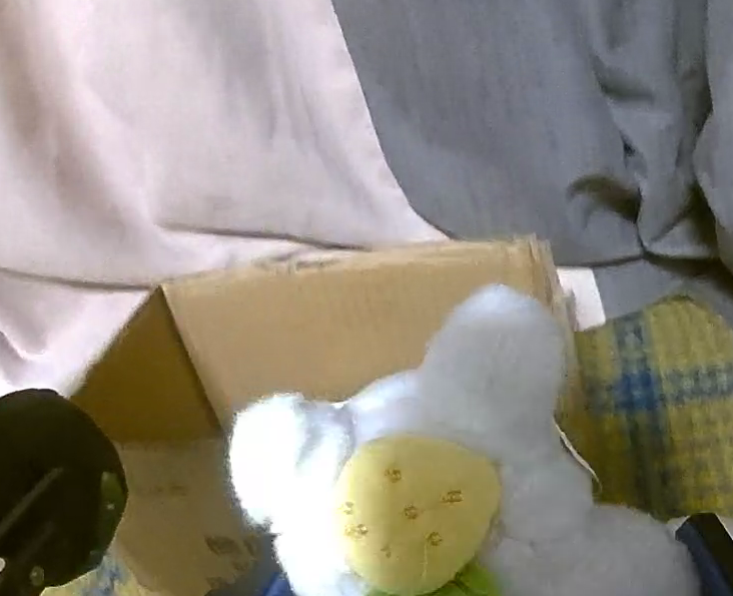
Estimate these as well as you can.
### Distance of the point at (663, 294) from the lens? Round it. Use a full sentence.
The z-distance from the camera to the point at (663, 294) is 20 inches.

### Distance of the point at (10, 295) from the lens? Round it. Use a full sentence.
The z-distance from the camera to the point at (10, 295) is 19 inches.

### Distance of the point at (425, 412) from the lens? Round it. Use a full sentence.
The z-distance from the camera to the point at (425, 412) is 4 inches.

### Distance of the point at (185, 549) from the lens? Round it. Use a full sentence.
The z-distance from the camera to the point at (185, 549) is 10 inches.

### Distance of the point at (239, 322) from the lens? Round it. Use a full sentence.
The z-distance from the camera to the point at (239, 322) is 15 inches.

### Distance of the point at (283, 538) from the lens? Round it. Use a full sentence.
The z-distance from the camera to the point at (283, 538) is 4 inches.

